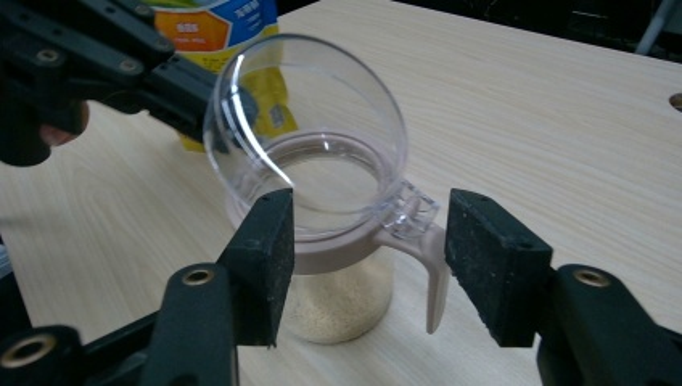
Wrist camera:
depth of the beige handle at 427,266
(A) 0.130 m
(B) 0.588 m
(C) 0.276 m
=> (A)
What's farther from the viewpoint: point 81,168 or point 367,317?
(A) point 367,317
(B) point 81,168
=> (B)
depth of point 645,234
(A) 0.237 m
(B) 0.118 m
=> (A)
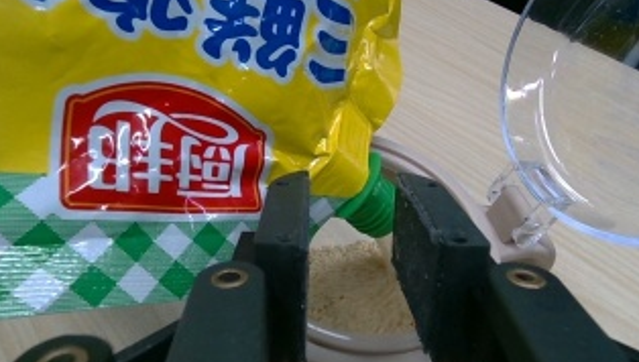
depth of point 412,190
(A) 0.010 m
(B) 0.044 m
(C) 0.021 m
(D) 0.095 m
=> (D)
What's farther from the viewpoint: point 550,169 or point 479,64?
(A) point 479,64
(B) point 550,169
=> (A)
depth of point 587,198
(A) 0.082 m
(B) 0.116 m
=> (B)
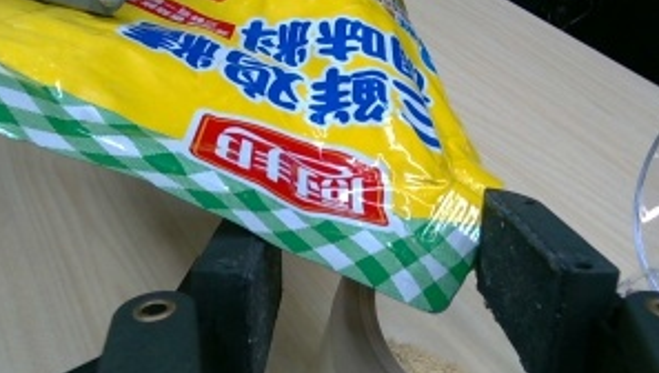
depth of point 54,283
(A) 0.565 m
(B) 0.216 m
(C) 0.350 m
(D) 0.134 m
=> (B)
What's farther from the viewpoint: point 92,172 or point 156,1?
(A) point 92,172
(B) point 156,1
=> (A)
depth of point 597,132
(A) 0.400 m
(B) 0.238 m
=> (A)
